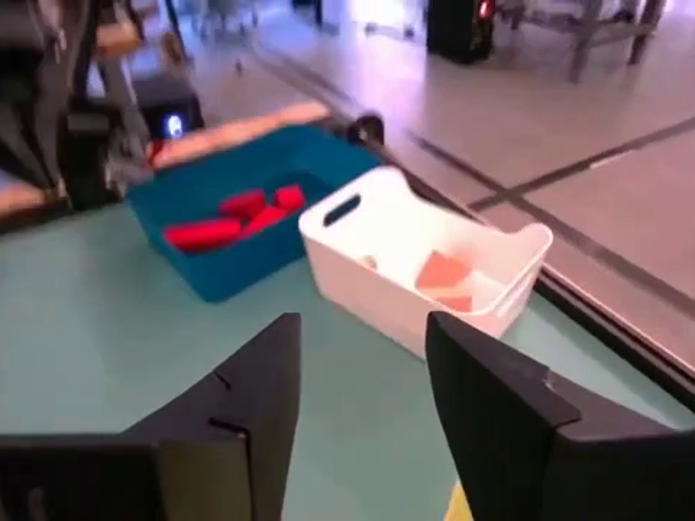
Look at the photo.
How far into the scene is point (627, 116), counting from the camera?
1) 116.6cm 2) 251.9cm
2
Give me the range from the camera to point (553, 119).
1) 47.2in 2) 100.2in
2
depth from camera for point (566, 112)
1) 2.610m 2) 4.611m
1
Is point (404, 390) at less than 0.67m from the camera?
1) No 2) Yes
2
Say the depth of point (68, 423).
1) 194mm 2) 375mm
2
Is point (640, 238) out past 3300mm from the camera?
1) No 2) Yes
1
